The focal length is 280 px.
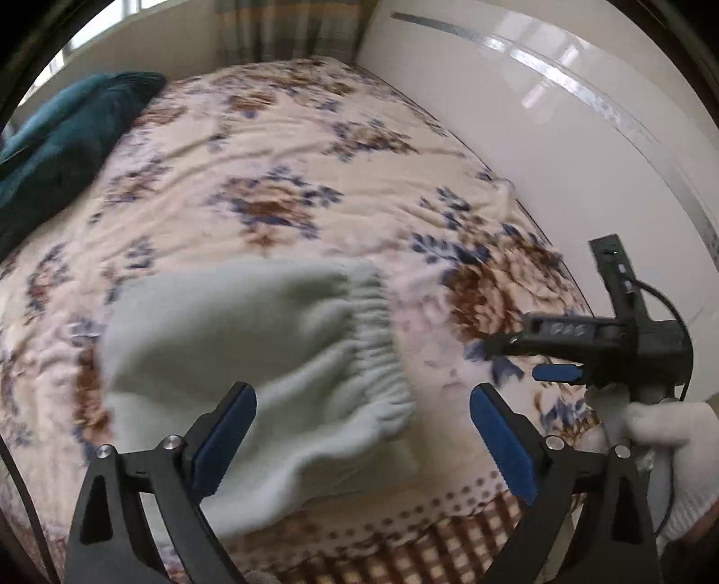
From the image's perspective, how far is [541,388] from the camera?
350 mm

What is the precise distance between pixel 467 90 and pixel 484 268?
59.5cm

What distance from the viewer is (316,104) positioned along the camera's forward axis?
68.1 cm

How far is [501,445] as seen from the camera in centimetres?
8.3

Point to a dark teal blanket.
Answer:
(59, 148)

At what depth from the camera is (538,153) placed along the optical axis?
0.483m

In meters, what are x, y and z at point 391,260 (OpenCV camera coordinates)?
(0.049, -0.069, 0.427)

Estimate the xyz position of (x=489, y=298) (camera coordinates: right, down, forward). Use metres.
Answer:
(0.210, -0.010, 0.414)

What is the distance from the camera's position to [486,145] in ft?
1.982

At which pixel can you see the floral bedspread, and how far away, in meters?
(279, 148), 0.548 meters

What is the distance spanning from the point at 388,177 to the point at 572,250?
44.7cm

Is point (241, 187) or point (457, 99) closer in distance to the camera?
point (241, 187)

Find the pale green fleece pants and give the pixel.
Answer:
(252, 360)

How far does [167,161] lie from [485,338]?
2.593ft

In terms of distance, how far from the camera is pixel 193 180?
47.2 centimetres

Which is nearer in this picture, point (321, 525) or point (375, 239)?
point (321, 525)

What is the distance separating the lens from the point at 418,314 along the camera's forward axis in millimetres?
385

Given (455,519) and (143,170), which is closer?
(455,519)

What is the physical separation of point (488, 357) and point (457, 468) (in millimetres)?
165

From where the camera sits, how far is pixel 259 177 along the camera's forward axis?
0.485 metres
